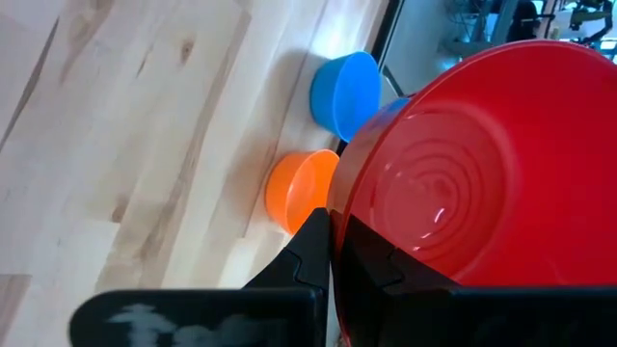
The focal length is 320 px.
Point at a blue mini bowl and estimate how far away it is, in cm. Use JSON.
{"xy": [345, 88], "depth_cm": 44.8}
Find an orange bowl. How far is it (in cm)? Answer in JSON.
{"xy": [311, 173], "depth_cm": 43.4}
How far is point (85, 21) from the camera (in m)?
0.209
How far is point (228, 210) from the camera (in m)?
0.346
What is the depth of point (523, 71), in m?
0.104
